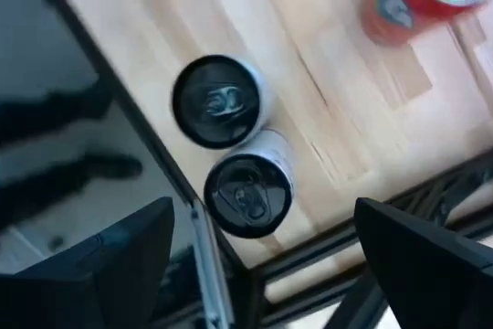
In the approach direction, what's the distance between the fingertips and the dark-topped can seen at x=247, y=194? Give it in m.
0.064 m
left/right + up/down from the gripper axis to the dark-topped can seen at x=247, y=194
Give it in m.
Left by 0.009 m, down by 0.024 m
